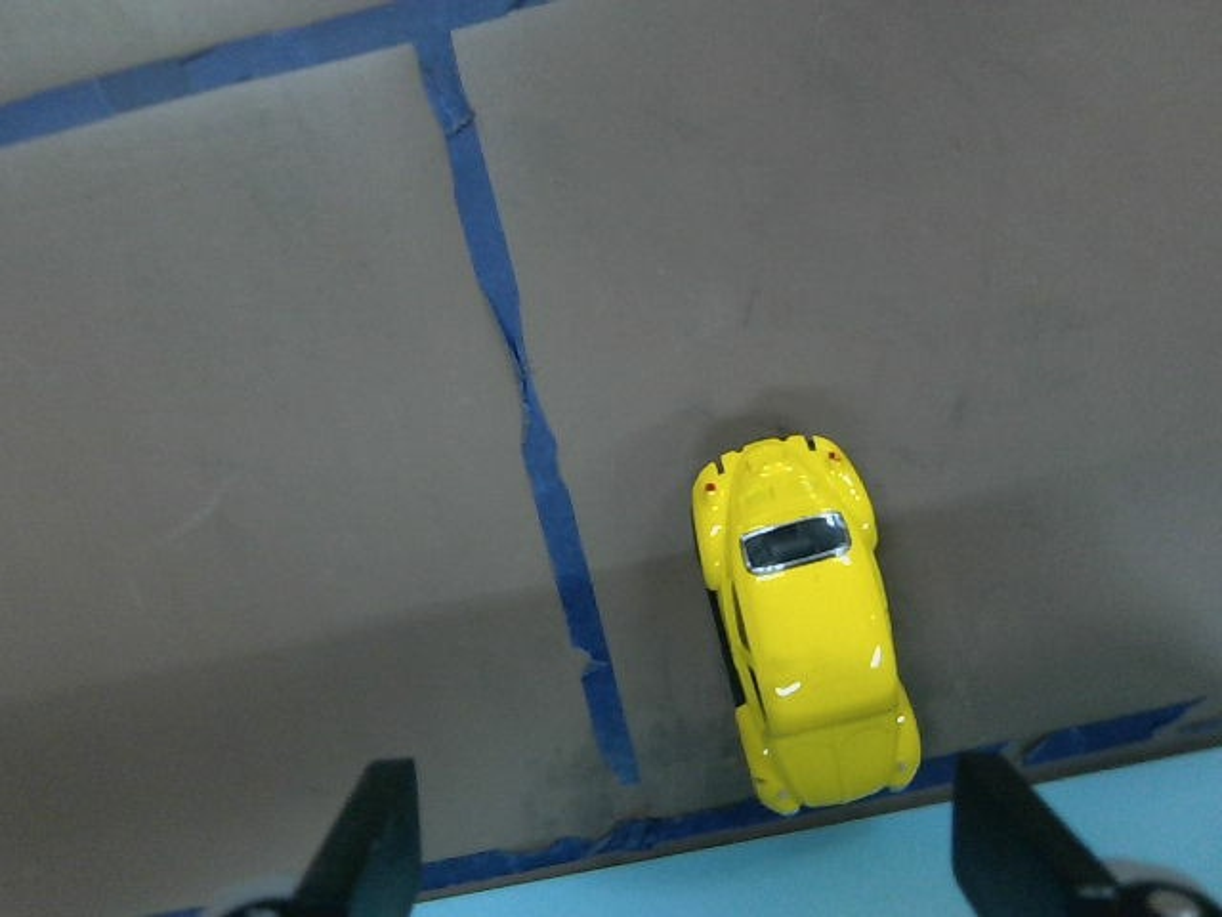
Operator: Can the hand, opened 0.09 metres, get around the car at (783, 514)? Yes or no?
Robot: Yes
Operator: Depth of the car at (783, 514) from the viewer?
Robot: 22 centimetres
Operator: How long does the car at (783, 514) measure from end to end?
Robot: 10 centimetres
